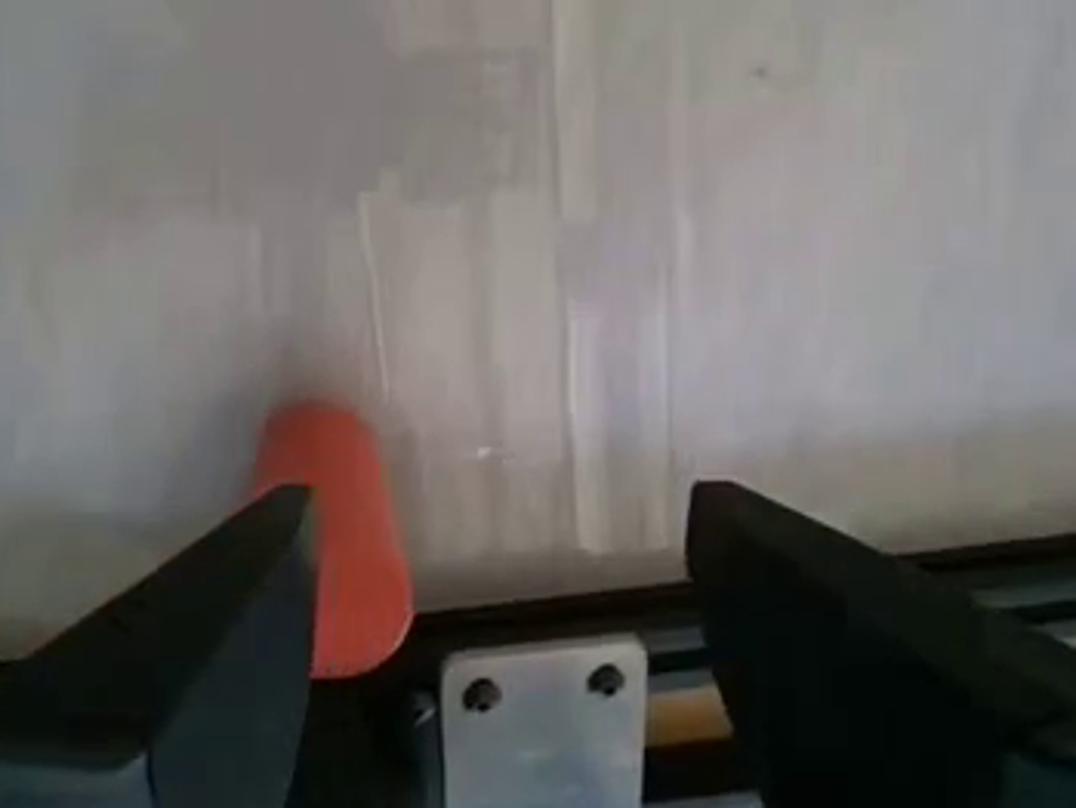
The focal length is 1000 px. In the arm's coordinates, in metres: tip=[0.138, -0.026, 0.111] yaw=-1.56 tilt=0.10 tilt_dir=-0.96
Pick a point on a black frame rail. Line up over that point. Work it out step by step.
Black frame rail: at (1022, 590)
Going straight down, the gripper lands at: (401, 301)
Gap right in the picture ≈ 0.157 m
Gap up in the picture ≈ -0.076 m
Picture right, in the arm's axes = (cos(yaw), sin(yaw)) = (cos(-1.56), sin(-1.56)) = (0.011, -1.000)
Picture up, in the arm's axes = (-sin(yaw), cos(yaw)) = (1.000, 0.011)
Move = gap right * picture right + gap up * picture up = 0.157 * (0.011, -1.000) + (-0.076) * (1.000, 0.011) = (-0.074, -0.158) m
Target = tip + move = (0.138, -0.026) + (-0.074, -0.158) = (0.064, -0.184) m
Length of the move = sqrt((-0.074)^2 + (-0.158)^2) = 0.174 m
Already lined up (within 0.02 m)? 0.174 >= 0.02, so no
